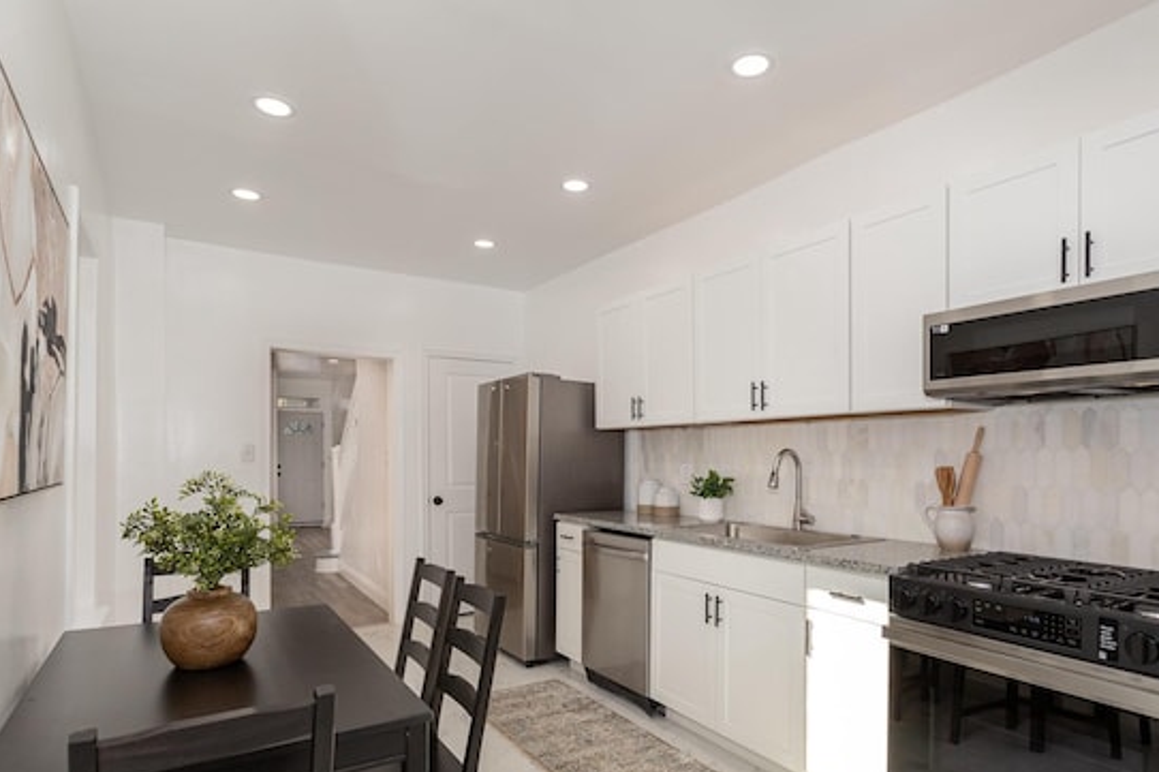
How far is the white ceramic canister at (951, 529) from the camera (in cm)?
252.1
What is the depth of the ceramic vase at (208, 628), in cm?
164.6
